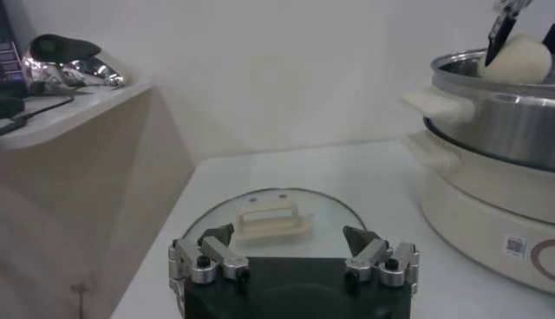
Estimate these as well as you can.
Ranking pixel (150,289) and pixel (373,118) by depth, the farther comes out as pixel (373,118).
In terms of distance to the camera, between the cover at pixel (273,221) and pixel (349,52) the larger belongs to pixel (349,52).
Seen from the camera, pixel (165,112) lies at a depth of 67.5 cm.
